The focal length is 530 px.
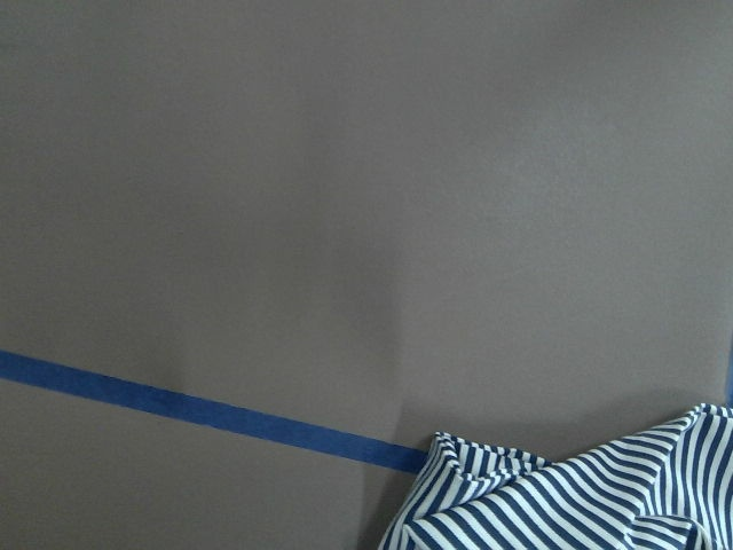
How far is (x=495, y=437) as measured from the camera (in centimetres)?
22.0

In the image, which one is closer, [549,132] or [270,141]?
[270,141]

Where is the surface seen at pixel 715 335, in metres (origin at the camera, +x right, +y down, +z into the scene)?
(0.160, 0.026, 0.244)

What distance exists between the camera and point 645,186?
9.69 inches

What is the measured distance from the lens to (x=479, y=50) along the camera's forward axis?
9.36 inches

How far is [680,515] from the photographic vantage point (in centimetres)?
22.4

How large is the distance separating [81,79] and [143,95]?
0.023 m

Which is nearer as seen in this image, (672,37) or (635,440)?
(635,440)

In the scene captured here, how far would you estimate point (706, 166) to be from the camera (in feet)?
0.832

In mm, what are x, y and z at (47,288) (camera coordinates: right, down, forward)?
(-117, 4, 195)

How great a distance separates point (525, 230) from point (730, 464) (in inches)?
5.37

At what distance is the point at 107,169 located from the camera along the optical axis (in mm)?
204

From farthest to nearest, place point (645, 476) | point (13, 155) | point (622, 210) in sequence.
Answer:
point (622, 210)
point (645, 476)
point (13, 155)

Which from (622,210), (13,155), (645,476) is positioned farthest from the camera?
(622,210)

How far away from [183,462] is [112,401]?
0.034 m

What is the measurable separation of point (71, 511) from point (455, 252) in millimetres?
175

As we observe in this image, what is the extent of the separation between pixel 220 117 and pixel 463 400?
15.1cm

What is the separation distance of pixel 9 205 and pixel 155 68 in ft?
0.248

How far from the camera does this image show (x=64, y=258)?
197mm

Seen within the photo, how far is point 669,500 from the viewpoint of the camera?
22.4 cm

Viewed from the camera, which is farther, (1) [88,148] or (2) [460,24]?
(2) [460,24]

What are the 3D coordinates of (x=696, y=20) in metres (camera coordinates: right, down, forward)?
(0.163, -0.128, 0.262)

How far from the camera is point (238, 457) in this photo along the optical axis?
20.1 centimetres
